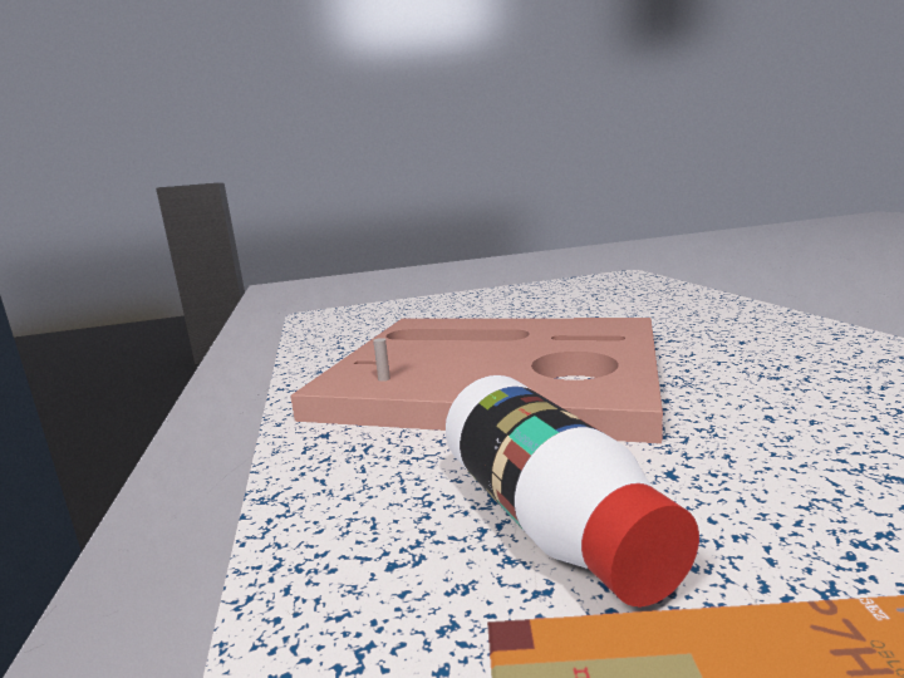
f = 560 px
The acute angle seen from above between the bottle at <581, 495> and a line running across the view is 67°.
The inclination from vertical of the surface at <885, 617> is 90°.
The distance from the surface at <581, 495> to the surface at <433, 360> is 19.1 cm.
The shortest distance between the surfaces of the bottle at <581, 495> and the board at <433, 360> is 1.9 cm.
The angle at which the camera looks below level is 16°.
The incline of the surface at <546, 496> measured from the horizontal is 64°.
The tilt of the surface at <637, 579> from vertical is 0°.
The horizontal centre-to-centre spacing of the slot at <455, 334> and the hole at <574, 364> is 10.4 cm.
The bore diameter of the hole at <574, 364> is 4.8 cm.
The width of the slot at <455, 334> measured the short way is 2.7 cm.
